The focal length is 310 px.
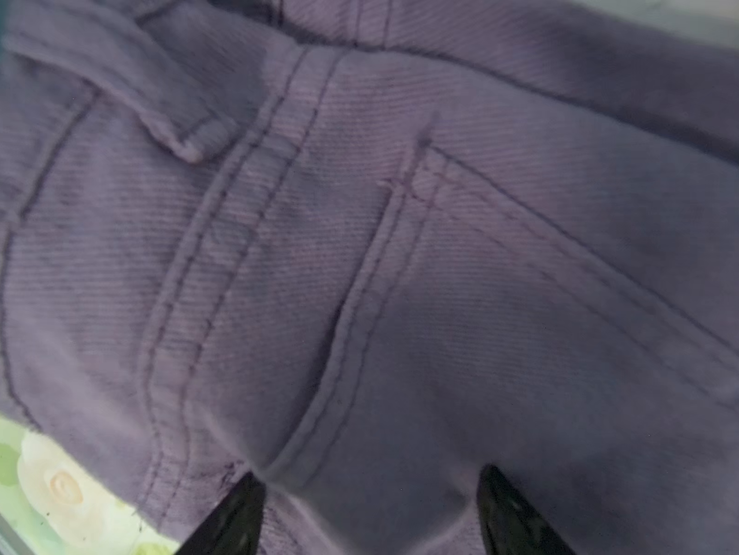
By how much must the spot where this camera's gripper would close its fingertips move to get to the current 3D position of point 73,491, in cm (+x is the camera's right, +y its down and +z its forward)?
(-14.7, 4.2, 5.7)

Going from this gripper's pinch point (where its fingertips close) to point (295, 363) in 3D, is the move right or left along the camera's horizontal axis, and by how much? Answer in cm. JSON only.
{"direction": "left", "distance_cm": 1.8}

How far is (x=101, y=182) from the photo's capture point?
0.07 m

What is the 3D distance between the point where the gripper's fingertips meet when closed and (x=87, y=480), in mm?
150

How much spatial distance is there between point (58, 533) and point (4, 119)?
20.1cm

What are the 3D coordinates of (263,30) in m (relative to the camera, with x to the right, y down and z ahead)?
(-0.025, -0.055, 0.079)

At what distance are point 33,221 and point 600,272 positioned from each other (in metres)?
0.13

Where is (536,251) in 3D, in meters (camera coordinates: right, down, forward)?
(0.041, -0.005, 0.076)

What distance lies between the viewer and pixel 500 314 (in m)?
0.08

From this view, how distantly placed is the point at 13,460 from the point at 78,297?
6.78 inches

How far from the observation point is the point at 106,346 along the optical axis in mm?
72

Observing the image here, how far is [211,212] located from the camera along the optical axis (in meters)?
0.07

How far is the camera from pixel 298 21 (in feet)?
0.27

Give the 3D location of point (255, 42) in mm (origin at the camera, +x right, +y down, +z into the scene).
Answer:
(-27, -52, 78)

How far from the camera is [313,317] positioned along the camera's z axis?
7.8 centimetres

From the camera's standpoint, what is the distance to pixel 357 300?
7.9cm

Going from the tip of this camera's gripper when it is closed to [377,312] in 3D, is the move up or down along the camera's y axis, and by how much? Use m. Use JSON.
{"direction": "up", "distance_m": 0.048}

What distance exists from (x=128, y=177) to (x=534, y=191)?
0.09 metres

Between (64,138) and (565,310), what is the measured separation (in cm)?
12.1

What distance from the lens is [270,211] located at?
0.242 feet

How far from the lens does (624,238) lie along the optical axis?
0.07 m

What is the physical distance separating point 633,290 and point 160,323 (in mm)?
111
